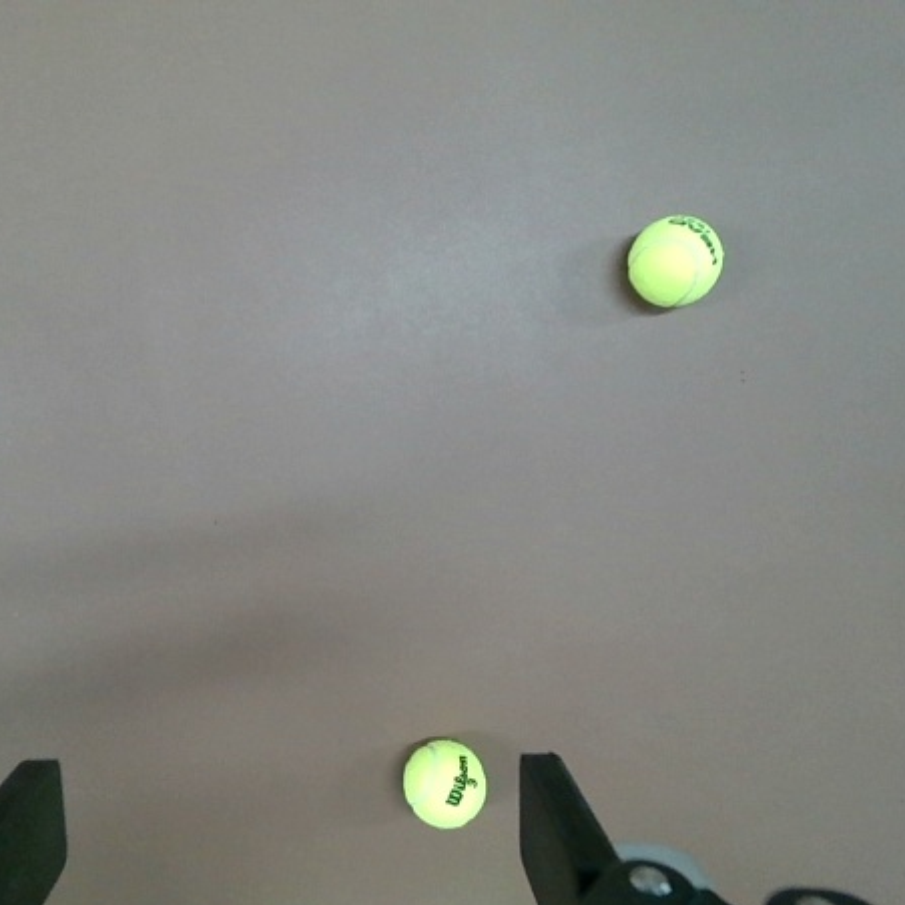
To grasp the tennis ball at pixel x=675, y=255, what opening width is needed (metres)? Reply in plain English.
Probably around 0.066 m.

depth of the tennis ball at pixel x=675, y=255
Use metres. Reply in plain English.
Around 0.569 m.

